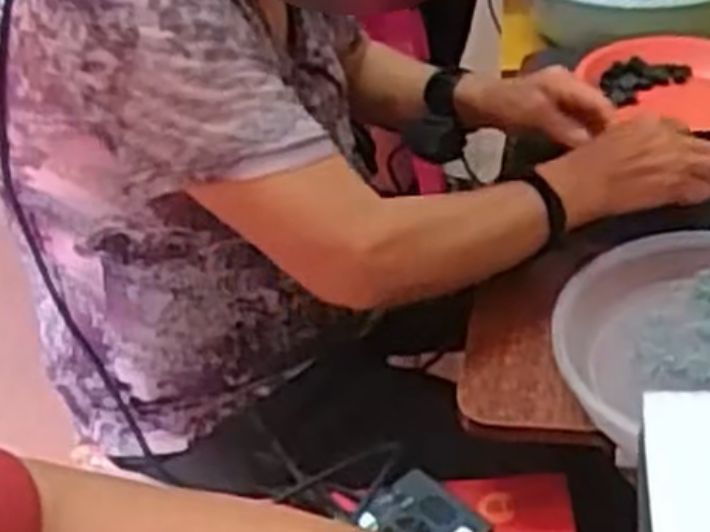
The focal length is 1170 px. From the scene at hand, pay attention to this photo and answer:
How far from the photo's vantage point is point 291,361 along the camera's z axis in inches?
41.07

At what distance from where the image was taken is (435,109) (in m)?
1.140

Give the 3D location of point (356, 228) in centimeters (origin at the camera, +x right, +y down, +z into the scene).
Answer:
(0.2, -2.6, 81.4)

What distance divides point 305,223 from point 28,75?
0.858 ft

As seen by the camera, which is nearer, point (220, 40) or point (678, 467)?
point (678, 467)

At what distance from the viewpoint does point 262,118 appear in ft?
2.711

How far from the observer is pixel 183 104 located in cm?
83.2

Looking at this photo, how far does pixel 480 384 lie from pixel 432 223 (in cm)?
11.8

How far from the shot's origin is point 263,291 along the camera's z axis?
1018 millimetres

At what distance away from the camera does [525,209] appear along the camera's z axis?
0.860 metres

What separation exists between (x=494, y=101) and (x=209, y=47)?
0.336m

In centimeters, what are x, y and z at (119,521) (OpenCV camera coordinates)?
(-7.0, 7.7, 37.5)

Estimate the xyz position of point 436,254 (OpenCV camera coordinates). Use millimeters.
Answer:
(58, -8, 824)

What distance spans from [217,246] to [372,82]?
0.923 feet

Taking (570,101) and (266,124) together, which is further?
(570,101)

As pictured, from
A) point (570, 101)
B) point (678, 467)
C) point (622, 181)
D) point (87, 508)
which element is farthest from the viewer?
point (570, 101)

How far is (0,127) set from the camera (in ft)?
3.178

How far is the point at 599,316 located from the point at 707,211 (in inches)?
7.57

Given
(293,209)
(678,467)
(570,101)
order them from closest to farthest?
(678,467), (293,209), (570,101)

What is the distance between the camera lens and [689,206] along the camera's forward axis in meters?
0.963

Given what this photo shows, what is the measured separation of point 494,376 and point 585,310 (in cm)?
8.6

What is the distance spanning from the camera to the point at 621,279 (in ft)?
2.892
